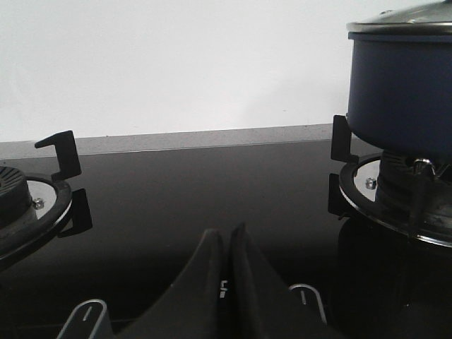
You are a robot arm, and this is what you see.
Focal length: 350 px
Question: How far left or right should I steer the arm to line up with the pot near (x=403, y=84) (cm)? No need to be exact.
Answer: 12 right

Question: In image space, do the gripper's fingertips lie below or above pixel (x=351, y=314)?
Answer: above

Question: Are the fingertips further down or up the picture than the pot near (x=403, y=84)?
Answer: down

